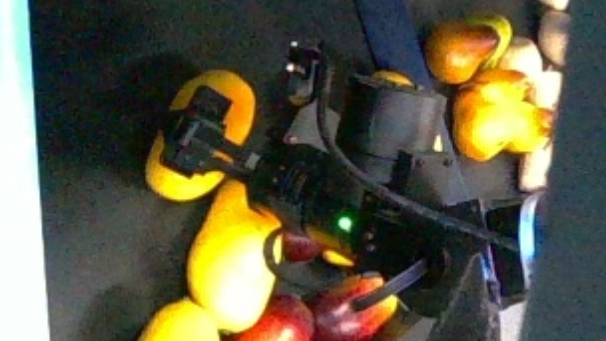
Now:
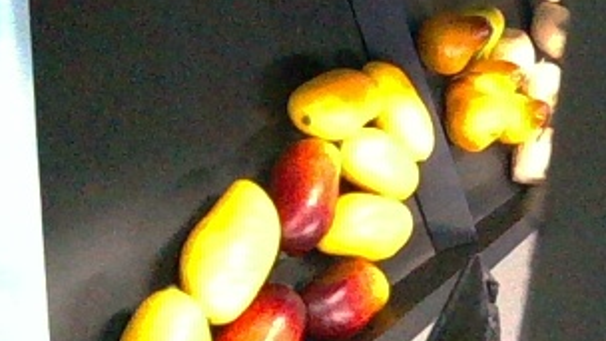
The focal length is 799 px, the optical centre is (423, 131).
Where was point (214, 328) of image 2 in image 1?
[224, 338]
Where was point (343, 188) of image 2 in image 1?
hidden
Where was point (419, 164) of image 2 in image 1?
hidden
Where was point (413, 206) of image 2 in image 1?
hidden
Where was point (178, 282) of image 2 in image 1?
[186, 291]
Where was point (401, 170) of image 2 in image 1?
hidden
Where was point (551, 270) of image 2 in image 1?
on the gripper
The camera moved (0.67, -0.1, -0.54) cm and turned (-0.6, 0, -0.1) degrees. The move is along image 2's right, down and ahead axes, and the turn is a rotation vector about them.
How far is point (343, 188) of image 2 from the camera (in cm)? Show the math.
In image 1: hidden, so can't triangulate
Depth by eye ≈ 74.4 cm
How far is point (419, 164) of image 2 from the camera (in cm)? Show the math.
In image 1: hidden, so can't triangulate
Depth by eye ≈ 82.4 cm
